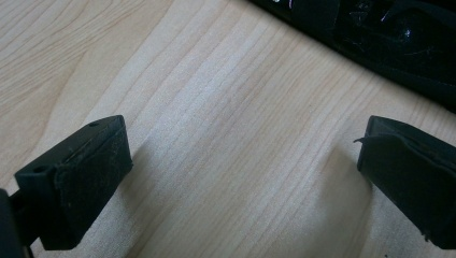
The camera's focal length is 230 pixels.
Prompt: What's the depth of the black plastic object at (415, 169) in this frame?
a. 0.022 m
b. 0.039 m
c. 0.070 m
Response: c.

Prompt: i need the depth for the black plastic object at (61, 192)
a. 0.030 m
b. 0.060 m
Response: b.

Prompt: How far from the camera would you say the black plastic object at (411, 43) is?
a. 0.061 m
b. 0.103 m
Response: b.

